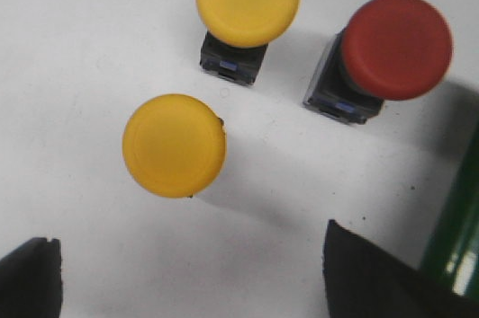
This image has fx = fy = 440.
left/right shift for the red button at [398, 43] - Right 74 millimeters.
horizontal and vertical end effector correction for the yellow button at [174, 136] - Left 5 millimeters; up 25 millimeters.
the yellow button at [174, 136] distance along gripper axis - 56 millimeters.
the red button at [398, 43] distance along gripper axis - 64 millimeters.
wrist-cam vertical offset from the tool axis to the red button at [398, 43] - Up 56 millimeters.
